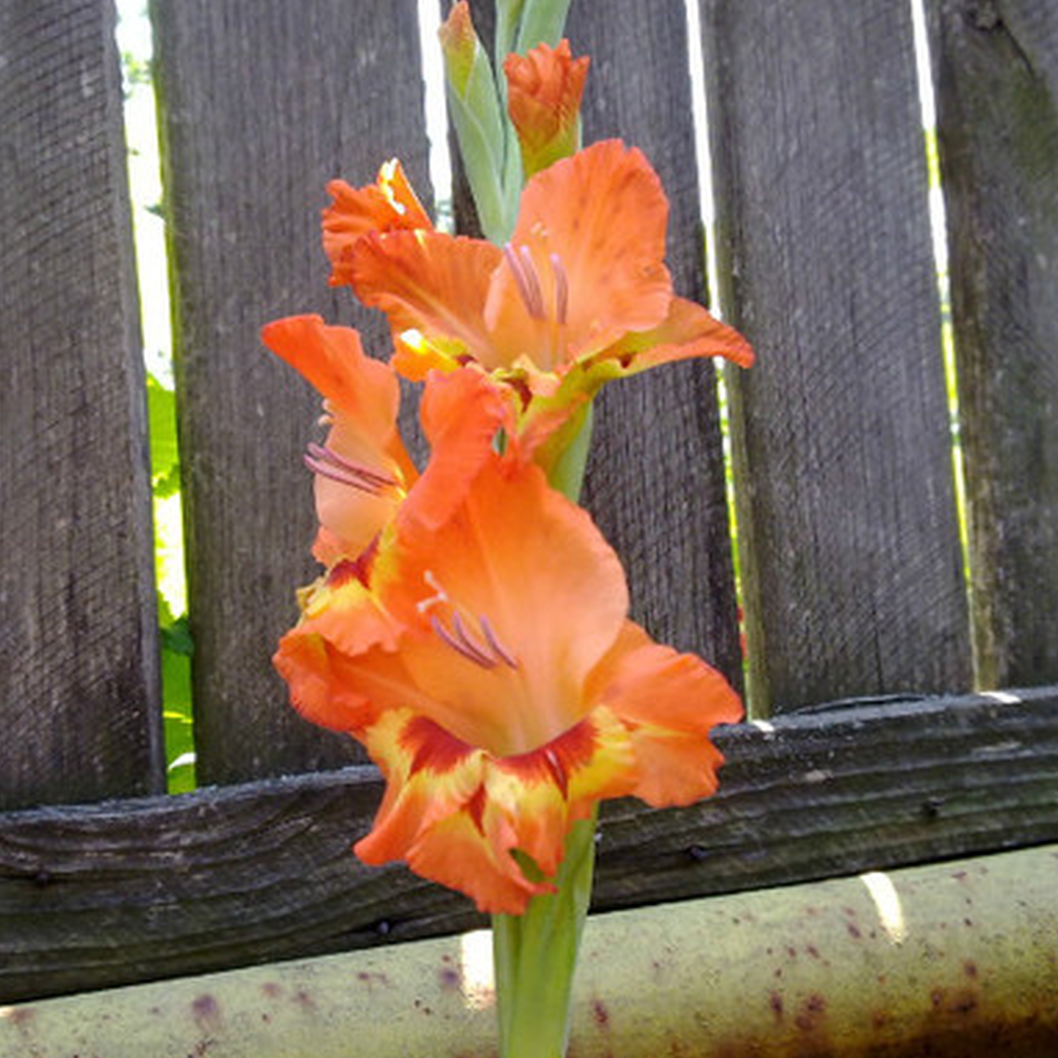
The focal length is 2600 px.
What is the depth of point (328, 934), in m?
0.797
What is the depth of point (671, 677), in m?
0.505
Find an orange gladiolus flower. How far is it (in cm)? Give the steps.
Pixel: (505, 691)
Endpoints: (438, 380), (549, 890)
Apparent size = sqrt((549 - 438)**2 + (890 - 380)**2) = 522 px
Physical size ~ 10.3 cm
Depth = focal length * physical size / apparent size = 2600 * 10.3 / 522 = 51.3 cm
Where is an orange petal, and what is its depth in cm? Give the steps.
Pixel: (353, 433)
Endpoints: (317, 317), (369, 541)
Apparent size = sqrt((369 - 317)**2 + (541 - 317)**2) = 230 px
Physical size ~ 4.8 cm
Depth = focal length * physical size / apparent size = 2600 * 4.8 / 230 = 54.3 cm
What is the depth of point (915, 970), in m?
0.814
